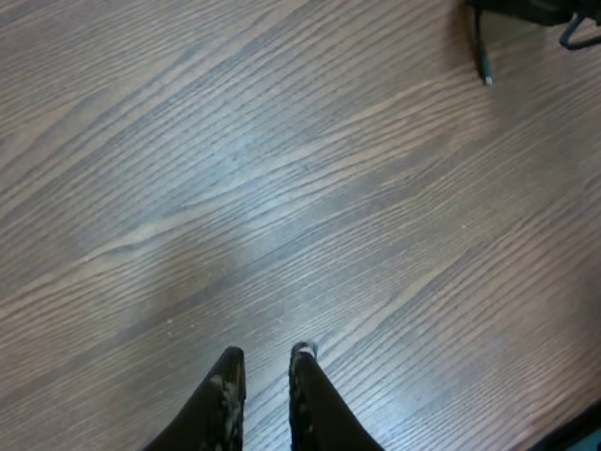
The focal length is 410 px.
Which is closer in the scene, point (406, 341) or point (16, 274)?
point (16, 274)

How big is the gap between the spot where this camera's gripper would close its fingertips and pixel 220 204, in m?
0.274

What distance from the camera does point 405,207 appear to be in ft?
1.278

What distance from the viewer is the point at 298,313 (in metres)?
0.370

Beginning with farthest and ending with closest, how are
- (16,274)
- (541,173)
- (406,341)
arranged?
(541,173)
(406,341)
(16,274)

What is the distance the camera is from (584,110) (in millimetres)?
426

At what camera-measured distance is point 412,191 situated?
1.283ft

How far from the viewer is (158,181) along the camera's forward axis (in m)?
0.346

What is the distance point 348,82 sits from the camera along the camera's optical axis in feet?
1.244

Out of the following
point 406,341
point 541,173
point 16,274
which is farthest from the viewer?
point 541,173

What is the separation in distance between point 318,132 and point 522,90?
0.211 meters

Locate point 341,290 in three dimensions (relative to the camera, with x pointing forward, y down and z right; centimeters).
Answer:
(37.8, 5.9, 3.7)

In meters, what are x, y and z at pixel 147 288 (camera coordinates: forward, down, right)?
(0.344, 0.055, -0.133)

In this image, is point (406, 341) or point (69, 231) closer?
point (69, 231)

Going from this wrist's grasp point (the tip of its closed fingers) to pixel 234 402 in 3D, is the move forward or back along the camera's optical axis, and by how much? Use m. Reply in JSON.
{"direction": "back", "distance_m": 0.022}

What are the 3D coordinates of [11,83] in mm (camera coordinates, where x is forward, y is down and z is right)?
(323, -120, -243)

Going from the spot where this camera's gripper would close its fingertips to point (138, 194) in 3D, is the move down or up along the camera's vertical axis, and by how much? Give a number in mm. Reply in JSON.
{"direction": "up", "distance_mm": 60}

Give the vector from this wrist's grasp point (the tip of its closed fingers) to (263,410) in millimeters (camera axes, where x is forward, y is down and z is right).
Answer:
(269, 133, -26)

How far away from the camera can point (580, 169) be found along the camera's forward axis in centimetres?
42.5

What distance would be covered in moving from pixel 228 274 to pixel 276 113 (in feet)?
0.495

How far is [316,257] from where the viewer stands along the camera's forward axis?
1.224 feet

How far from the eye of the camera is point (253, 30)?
1.189 ft

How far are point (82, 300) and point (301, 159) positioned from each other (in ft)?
0.743

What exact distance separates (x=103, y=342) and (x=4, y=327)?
3.21 inches

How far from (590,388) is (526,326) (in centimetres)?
9.8

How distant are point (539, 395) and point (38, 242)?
19.36 inches

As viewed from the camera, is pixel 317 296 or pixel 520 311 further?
pixel 520 311
